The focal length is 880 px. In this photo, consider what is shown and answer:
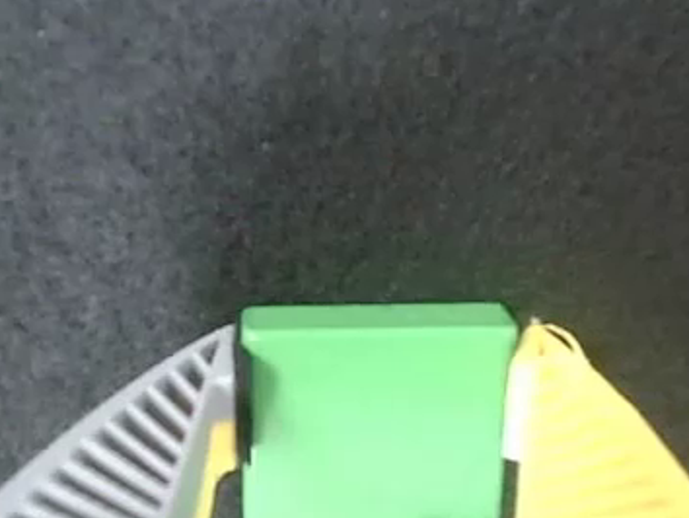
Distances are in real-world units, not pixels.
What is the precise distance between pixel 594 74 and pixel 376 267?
0.034 m

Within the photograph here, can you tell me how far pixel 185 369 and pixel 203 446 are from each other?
0.013 m

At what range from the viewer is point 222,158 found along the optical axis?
10.5 cm

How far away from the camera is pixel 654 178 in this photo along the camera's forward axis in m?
0.107

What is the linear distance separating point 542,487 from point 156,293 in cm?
5.1

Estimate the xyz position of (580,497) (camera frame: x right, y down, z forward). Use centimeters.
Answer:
(2.5, 2.5, 9.5)

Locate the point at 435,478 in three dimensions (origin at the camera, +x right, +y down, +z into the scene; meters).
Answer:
(0.012, 0.029, 0.118)

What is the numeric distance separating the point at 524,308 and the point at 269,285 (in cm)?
3.2

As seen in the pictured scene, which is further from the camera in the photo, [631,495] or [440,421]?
[440,421]

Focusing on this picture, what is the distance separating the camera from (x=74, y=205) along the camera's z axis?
107 mm

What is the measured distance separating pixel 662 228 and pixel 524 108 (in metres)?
0.023

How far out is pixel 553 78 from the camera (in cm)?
10.3

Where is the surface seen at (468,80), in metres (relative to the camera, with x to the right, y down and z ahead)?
(0.014, -0.021, 0.103)

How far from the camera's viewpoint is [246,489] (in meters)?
0.117

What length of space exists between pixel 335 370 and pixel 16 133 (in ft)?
0.159

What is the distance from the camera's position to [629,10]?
10.0 cm

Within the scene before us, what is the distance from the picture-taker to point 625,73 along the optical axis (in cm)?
10.3

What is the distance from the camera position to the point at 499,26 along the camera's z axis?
3.95 inches

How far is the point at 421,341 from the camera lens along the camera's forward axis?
0.365 ft
